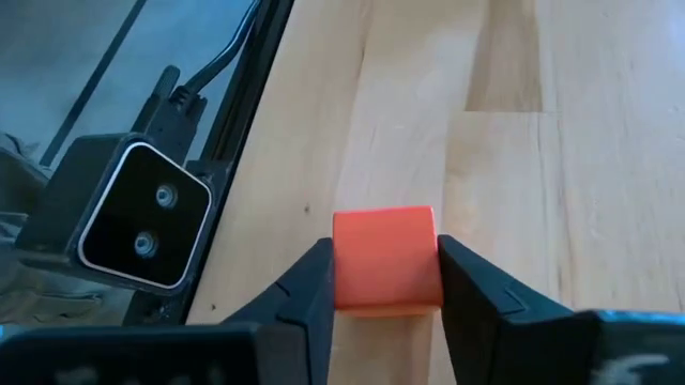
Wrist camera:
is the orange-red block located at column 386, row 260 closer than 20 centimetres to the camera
Yep
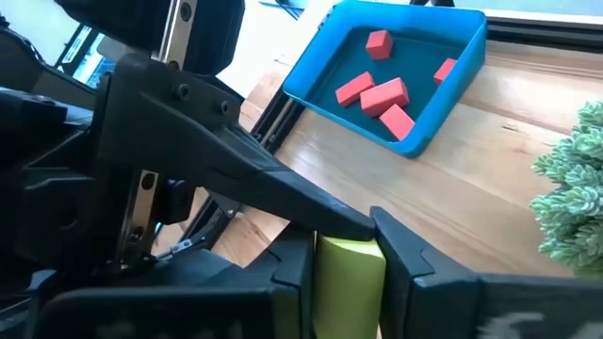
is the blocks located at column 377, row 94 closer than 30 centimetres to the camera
Nope
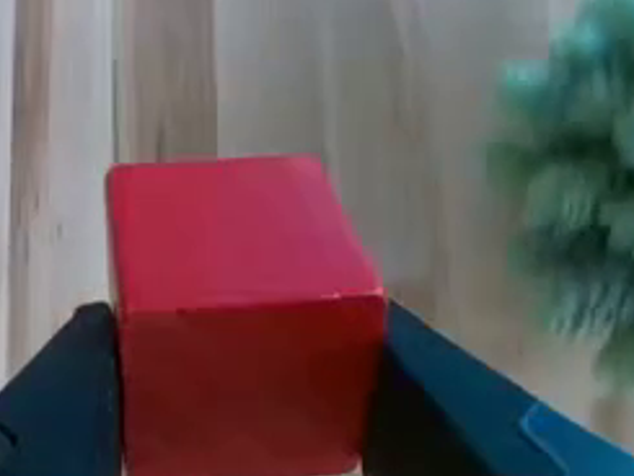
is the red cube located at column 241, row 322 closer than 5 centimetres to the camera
Nope
